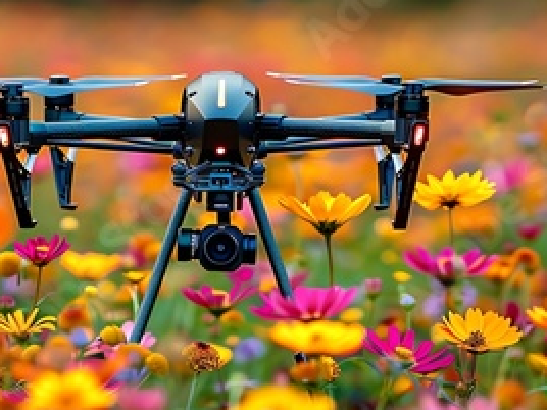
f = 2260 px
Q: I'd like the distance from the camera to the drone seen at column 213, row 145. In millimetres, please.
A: about 2096 mm
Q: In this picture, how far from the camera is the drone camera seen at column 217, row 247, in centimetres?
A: about 210.6 cm
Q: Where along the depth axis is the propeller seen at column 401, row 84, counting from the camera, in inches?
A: about 84.4 in
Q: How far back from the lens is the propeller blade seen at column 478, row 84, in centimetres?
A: about 213.4 cm
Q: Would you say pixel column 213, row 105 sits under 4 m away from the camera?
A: yes
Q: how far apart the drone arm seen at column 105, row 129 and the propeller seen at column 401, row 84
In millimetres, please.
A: about 284 mm
